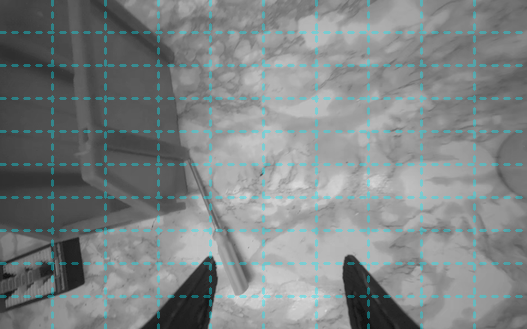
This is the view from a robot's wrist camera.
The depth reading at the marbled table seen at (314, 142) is 0.211 m.
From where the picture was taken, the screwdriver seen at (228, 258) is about 0.211 m away.
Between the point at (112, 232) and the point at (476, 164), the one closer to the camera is the point at (476, 164).
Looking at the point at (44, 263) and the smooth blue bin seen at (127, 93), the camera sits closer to the smooth blue bin seen at (127, 93).
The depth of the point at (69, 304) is 0.272 m.
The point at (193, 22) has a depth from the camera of 0.261 m.
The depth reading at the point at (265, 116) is 0.227 m.
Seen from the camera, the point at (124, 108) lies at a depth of 0.181 m.
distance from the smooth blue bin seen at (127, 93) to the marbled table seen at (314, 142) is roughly 0.201 m
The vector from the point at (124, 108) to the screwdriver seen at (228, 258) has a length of 0.178 m.
